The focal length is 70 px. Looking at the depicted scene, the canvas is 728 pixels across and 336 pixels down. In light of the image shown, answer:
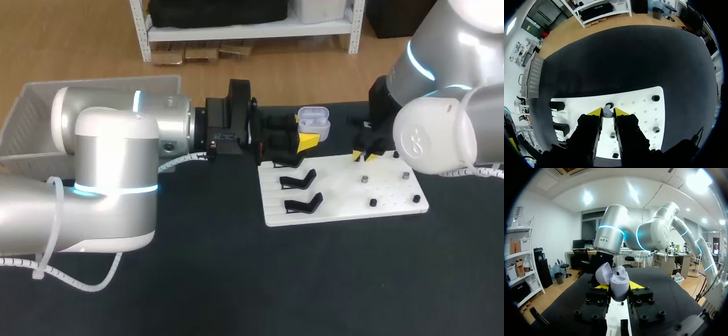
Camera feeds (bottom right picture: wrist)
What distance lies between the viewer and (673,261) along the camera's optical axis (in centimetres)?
124.6

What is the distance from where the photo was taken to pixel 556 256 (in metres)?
1.741

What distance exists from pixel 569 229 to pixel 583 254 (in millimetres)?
1536

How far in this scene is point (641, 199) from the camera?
6.119ft

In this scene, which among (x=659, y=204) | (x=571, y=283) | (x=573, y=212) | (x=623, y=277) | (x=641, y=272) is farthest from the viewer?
(x=573, y=212)

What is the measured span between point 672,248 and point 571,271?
10.436ft

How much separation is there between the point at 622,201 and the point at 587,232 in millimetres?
1980

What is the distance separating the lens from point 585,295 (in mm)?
297

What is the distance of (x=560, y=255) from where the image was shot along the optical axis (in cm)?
191.4

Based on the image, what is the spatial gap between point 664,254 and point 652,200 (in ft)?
6.148

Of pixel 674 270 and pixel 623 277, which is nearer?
pixel 623 277

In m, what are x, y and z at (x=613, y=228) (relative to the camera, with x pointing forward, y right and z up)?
(0.223, -0.019, 0.078)

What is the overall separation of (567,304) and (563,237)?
267.9cm

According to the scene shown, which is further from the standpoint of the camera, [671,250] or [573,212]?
[573,212]

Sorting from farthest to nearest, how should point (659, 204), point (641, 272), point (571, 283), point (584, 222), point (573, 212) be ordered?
1. point (584, 222)
2. point (573, 212)
3. point (659, 204)
4. point (571, 283)
5. point (641, 272)

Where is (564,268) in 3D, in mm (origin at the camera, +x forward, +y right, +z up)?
(1824, -1718, -462)

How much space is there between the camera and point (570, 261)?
2471mm

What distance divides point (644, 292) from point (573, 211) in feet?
11.479

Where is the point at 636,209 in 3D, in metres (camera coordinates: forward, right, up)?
(2.546, 0.712, 1.791)

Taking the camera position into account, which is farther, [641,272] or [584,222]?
[584,222]

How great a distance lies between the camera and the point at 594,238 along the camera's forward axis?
248.2cm

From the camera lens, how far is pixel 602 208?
8.570ft

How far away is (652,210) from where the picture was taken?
7.690 feet
